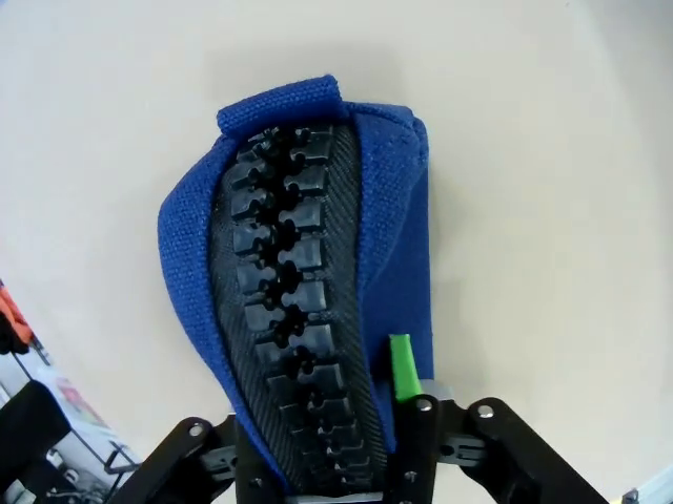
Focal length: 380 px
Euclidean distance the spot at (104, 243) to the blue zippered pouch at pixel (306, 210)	5.8 in
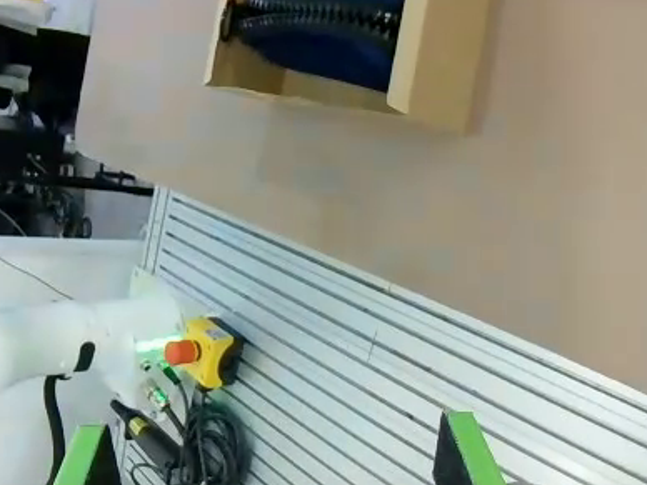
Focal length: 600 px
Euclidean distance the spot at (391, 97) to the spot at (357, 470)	19.0 in
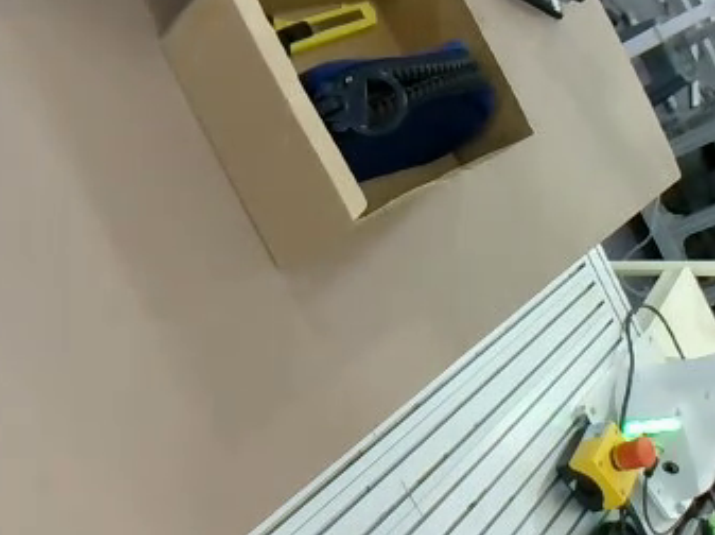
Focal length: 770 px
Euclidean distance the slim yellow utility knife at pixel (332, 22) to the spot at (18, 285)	13.7 in
